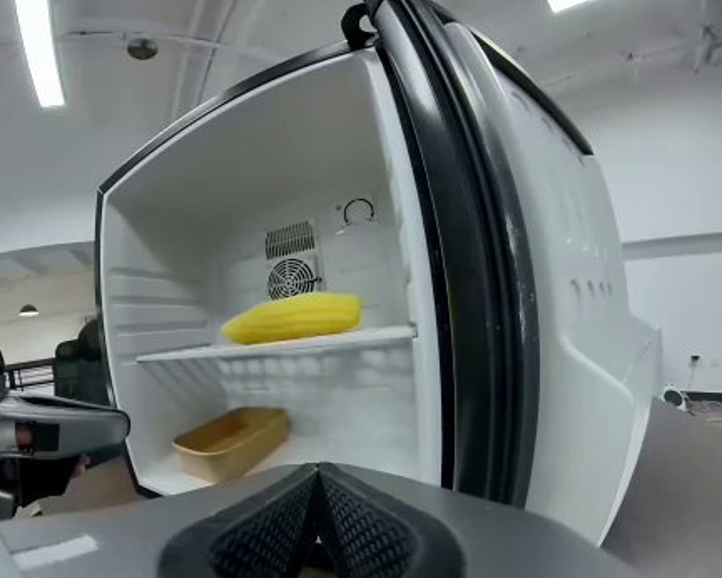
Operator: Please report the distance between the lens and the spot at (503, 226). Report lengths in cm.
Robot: About 11.3 cm
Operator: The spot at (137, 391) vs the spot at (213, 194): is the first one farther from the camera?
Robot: No
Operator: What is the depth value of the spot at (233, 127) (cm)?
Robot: About 23.7 cm
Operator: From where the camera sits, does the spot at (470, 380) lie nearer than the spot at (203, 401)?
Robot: Yes
